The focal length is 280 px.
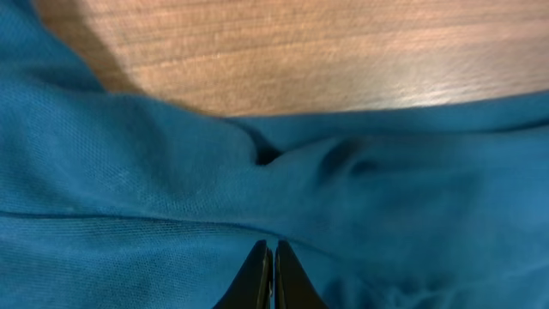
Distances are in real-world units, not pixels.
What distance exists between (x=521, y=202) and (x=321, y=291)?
0.513 feet

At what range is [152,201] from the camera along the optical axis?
0.415 ft

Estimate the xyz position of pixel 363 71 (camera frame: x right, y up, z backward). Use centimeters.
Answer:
(5.2, 5.0, -16.6)

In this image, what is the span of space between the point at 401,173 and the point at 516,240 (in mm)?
108

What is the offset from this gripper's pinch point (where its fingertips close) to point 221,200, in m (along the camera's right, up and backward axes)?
(-0.025, 0.012, -0.042)

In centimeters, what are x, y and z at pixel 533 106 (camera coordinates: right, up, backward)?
(18.7, 3.6, -19.9)

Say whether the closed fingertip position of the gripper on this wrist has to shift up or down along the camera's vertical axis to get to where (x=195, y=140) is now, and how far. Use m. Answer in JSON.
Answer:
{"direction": "up", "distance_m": 0.041}

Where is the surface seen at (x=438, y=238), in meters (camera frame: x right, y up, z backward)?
(0.105, -0.053, -0.178)

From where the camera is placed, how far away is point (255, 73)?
0.489ft

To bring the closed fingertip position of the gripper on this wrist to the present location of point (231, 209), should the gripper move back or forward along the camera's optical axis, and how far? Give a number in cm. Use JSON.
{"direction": "forward", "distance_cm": 4.5}

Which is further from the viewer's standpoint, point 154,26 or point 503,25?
point 503,25

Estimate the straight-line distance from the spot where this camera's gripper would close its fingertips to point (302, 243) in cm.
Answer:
6.5

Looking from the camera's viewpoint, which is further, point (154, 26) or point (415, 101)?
point (415, 101)

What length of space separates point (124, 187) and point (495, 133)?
0.746 feet

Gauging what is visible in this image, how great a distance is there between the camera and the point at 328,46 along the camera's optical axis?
16.0cm

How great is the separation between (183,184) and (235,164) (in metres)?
0.026

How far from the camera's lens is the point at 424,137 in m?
0.174

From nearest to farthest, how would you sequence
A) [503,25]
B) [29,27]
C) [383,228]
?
[29,27]
[383,228]
[503,25]

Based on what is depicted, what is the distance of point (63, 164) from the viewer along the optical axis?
0.116 m

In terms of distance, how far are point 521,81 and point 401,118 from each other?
0.107 m

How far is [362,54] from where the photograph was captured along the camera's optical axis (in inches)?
6.50

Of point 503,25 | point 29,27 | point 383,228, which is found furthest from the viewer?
point 503,25

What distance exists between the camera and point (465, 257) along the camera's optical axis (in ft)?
0.599

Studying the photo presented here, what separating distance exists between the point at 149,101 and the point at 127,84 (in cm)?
1.4

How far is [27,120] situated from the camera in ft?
0.378

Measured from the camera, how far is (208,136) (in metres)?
0.137

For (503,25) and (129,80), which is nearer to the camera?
(129,80)
